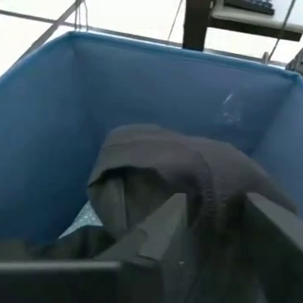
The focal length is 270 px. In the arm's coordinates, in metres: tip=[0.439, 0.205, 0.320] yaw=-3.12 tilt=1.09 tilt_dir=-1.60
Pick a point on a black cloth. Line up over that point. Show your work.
Black cloth: at (213, 198)
Going straight down, the gripper lands at: (210, 209)
Offset right in the picture ≈ 0.001 m
Offset up in the picture ≈ 0.004 m
Picture right, in the arm's axes = (cos(yaw), sin(yaw)) = (cos(-3.12), sin(-3.12)) = (-1.000, -0.022)
Picture up, in the arm's axes = (-sin(yaw), cos(yaw)) = (0.022, -1.000)
Move = offset right × picture right + offset up × picture up = 0.001 × (-1.000, -0.022) + 0.004 × (0.022, -1.000) = (-0.001, -0.004) m
Goal = tip + move = (0.439, 0.205) + (-0.001, -0.004) = (0.438, 0.201) m
Length of the move = √((-0.001)² + (-0.004)²) = 0.004 m
Lined up already (within 0.02 m)? 0.004 < 0.02, so yes
